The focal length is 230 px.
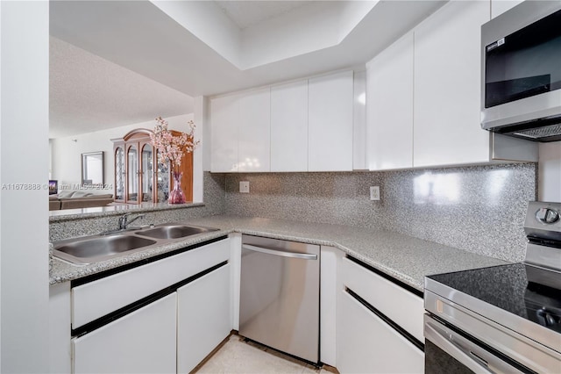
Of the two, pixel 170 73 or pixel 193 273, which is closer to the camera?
pixel 193 273

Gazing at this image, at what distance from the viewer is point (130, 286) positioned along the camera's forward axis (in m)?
1.10

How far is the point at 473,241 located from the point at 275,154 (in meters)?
1.41

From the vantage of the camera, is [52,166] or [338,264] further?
[52,166]

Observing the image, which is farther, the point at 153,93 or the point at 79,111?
the point at 79,111

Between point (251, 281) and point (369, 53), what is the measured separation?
1.76m

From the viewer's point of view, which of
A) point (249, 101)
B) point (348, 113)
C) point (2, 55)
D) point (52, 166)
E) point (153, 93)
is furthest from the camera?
point (52, 166)

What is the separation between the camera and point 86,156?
19.8 feet

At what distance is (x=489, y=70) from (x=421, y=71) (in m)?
0.35

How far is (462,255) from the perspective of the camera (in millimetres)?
1154

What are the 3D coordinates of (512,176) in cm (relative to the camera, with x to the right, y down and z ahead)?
(104, -5, 105)

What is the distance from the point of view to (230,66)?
5.63 feet

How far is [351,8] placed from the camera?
1315 millimetres

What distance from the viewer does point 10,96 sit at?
0.66 m

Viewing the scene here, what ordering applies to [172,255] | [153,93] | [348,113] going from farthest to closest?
[153,93] → [348,113] → [172,255]

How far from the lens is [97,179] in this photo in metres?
5.67

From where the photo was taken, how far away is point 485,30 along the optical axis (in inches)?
33.1

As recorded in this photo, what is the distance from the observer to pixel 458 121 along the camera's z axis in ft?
3.20

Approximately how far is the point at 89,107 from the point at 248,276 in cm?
433

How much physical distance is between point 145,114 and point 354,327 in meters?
4.95

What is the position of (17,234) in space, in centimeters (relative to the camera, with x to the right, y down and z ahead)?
(-76, 14, 68)

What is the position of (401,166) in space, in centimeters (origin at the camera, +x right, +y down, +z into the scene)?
(67, -11, 129)

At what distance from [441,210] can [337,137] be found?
2.67ft
